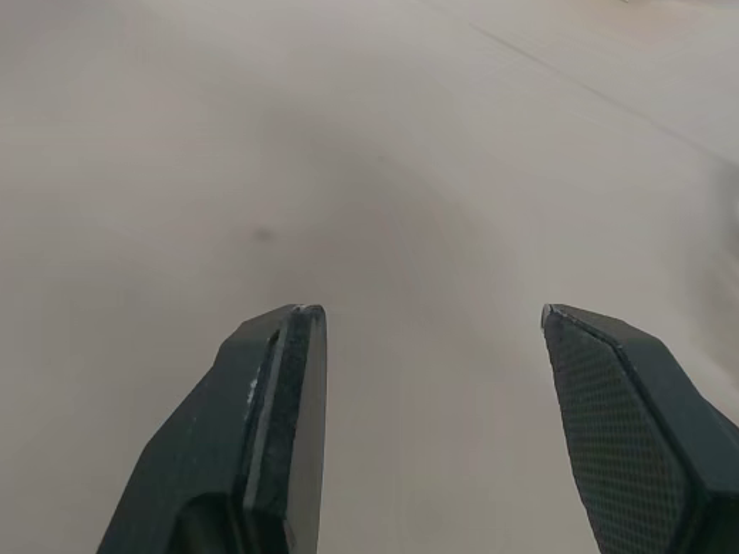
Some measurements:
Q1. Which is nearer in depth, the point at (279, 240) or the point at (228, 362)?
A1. The point at (228, 362).

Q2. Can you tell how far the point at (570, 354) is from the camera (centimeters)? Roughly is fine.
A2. 9 cm.

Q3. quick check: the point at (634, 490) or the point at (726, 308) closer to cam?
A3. The point at (634, 490).

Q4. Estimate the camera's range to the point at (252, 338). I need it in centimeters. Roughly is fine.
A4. 8 cm.

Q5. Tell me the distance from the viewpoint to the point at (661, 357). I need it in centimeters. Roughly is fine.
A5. 7 cm.

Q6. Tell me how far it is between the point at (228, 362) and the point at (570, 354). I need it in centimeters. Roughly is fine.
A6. 5 cm.

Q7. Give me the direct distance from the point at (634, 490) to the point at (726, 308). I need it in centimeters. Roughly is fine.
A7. 14 cm.

